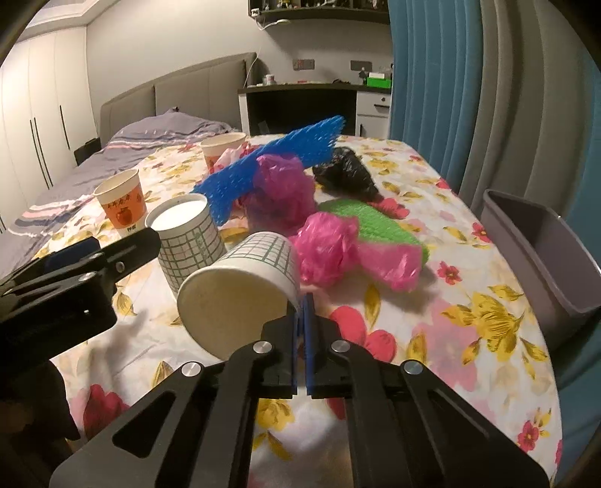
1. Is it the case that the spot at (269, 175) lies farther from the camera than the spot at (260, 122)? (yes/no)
no
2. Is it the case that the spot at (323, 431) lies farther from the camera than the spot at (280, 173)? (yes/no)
no
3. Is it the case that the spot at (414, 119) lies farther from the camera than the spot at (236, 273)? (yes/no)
yes
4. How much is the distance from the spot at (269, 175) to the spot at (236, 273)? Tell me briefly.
The spot at (236, 273) lies at a distance from the spot at (269, 175) of about 12.0 cm.
